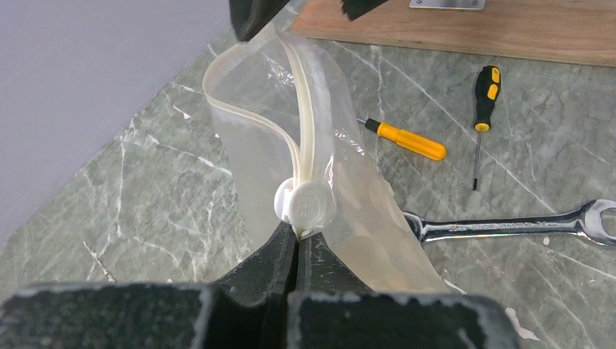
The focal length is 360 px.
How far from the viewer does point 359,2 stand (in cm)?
21.7

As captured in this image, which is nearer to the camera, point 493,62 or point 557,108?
point 557,108

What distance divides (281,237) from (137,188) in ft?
1.480

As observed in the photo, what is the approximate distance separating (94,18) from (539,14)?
57.3 centimetres

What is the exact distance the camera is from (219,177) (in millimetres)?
475

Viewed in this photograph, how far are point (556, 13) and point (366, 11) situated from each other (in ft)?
1.207

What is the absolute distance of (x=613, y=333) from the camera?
0.281 meters

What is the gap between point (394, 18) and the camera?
514 mm

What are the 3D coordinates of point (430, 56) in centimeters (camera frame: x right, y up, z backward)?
(16.2, 15.6, -47.8)

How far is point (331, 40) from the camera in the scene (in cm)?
54.5

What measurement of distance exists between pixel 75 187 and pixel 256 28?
0.498 metres

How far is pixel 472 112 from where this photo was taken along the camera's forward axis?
0.418 metres

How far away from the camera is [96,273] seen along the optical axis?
0.452m

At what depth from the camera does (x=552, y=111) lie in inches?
15.37

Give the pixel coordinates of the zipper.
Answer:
[305,104]

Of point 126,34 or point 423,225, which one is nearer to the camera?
point 423,225

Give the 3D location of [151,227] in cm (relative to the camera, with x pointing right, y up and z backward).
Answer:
(-19.9, -6.8, -46.5)

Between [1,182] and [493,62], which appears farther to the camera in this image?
[1,182]
